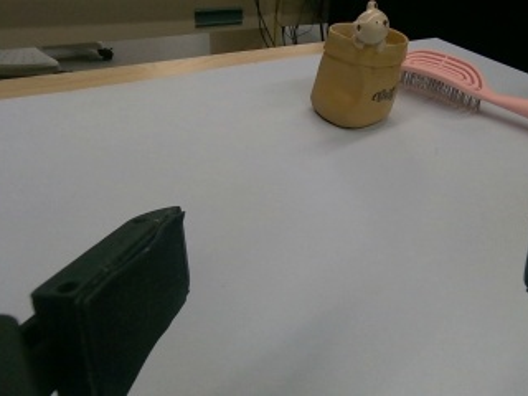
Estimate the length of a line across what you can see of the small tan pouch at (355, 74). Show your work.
Real size ≈ 7.5 cm
Edges: (319, 64), (397, 86)
Apparent size = √((397 − 319)² + (86 − 64)²) = 81 px
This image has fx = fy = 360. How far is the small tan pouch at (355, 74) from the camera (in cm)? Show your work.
Distance from the camera = focal length × real size ÷ apparent size = 360 × 7.5 ÷ 81 = 33.3 cm
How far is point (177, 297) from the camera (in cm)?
8.3
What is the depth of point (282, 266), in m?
0.20
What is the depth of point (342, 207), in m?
0.25
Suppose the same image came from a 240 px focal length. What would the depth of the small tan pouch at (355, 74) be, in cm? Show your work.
Distance from the camera = focal length × real size ÷ apparent size = 240 × 7.5 ÷ 81 = 22.2 cm
